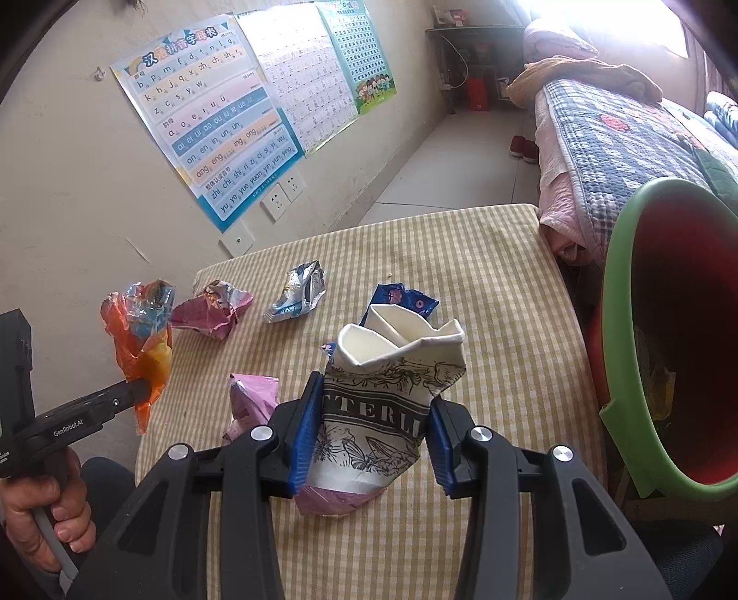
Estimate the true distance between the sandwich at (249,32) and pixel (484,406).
No sandwich visible

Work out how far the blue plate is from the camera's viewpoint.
Not in the image

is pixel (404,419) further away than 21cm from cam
No

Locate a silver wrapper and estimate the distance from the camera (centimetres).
(298,291), 29.9cm

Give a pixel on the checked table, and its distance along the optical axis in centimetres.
(485,259), 29.1cm

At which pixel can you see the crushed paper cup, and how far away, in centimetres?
(392,393), 9.6cm

